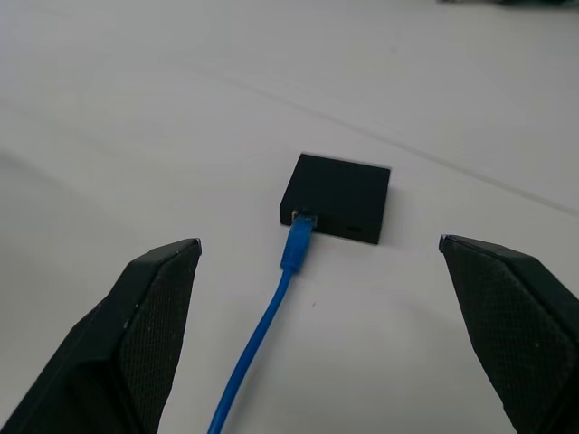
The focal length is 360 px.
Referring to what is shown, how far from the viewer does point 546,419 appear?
0.061 m

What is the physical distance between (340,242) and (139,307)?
136 mm

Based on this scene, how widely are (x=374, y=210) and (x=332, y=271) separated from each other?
1.48 inches

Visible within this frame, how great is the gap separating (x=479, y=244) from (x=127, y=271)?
0.270 feet

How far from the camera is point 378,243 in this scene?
7.36 inches

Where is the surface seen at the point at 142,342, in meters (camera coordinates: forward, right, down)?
(0.064, -0.026, 0.023)

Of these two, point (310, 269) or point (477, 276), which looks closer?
point (477, 276)

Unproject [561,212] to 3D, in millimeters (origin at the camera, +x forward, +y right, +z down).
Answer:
(200, 157, -3)

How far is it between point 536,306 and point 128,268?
3.12 inches

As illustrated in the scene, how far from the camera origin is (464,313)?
0.298 feet

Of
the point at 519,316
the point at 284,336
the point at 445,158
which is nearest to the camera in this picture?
the point at 519,316

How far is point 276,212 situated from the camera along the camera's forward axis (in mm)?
204

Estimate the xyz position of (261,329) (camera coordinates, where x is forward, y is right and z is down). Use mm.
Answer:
(135, -9, 43)

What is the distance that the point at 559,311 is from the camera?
0.201 ft

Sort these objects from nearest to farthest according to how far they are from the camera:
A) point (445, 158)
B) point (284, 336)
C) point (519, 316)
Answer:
point (519, 316)
point (284, 336)
point (445, 158)

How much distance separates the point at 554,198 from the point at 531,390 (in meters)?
0.186

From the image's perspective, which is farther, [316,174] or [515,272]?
[316,174]

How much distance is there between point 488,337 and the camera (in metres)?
0.078

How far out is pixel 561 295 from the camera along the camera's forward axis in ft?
0.213

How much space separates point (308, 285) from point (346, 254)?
0.027 meters

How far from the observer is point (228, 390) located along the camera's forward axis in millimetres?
118

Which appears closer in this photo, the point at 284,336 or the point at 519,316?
the point at 519,316

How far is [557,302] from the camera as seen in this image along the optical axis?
63 millimetres
